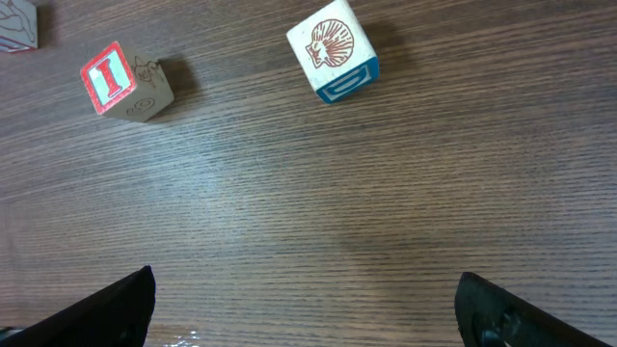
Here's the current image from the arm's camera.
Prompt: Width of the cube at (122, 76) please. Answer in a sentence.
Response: To fit around the cube at (122, 76), the fingers should spread 4.3 centimetres.

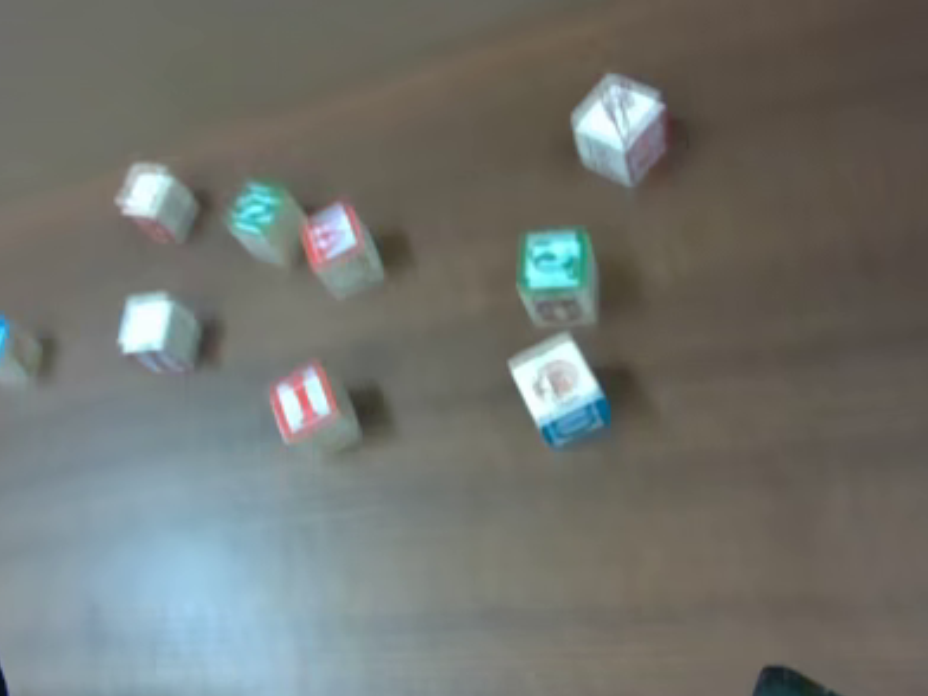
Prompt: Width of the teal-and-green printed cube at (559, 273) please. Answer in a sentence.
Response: To fit around the teal-and-green printed cube at (559, 273), the fingers should spread 3.3 centimetres.

